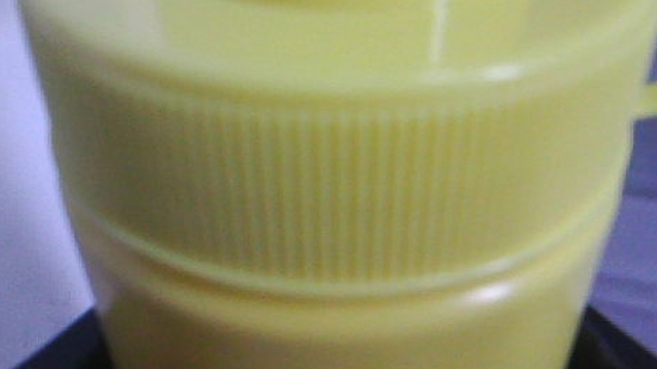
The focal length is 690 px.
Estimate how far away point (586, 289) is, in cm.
8.7
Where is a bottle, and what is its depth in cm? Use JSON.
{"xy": [343, 54], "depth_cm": 5.4}
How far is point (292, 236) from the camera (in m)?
0.057
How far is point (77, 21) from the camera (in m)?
0.057
